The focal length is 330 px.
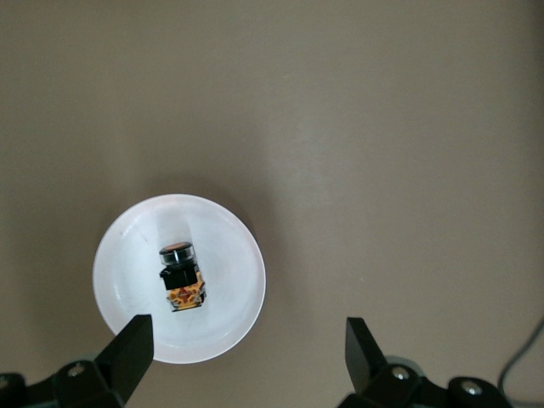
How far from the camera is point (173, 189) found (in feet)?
1.184

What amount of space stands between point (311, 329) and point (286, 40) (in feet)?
1.049

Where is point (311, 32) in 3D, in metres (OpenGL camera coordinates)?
(0.040, 0.185, -0.351)

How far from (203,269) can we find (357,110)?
0.794 ft

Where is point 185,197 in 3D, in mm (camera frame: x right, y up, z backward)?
(-94, 8, -348)

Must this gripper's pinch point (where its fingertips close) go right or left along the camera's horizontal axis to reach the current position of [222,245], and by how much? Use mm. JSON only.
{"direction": "left", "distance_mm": 46}

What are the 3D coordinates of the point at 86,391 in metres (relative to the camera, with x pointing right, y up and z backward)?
(-0.055, -0.055, -0.096)

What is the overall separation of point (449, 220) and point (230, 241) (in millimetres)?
243

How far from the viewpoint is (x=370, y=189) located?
36.2 centimetres

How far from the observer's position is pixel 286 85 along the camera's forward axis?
35.4 cm

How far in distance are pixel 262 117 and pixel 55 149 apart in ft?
0.750

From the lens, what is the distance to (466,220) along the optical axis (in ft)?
1.195

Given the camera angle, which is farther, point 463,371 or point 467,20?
point 463,371

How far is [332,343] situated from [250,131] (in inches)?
10.07

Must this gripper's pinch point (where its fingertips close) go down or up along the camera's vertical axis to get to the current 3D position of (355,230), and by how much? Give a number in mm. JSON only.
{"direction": "up", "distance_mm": 32}

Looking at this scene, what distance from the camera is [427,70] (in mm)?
354

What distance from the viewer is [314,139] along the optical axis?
0.358m

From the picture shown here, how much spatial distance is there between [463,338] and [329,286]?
167 millimetres

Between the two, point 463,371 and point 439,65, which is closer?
point 439,65

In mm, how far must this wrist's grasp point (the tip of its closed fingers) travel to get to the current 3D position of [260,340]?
229

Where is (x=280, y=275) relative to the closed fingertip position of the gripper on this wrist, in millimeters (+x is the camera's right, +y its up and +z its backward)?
(18, -19, -204)

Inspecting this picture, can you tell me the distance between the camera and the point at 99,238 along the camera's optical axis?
1.193 feet

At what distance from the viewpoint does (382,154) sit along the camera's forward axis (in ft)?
1.180

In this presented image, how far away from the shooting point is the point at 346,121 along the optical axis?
357 mm
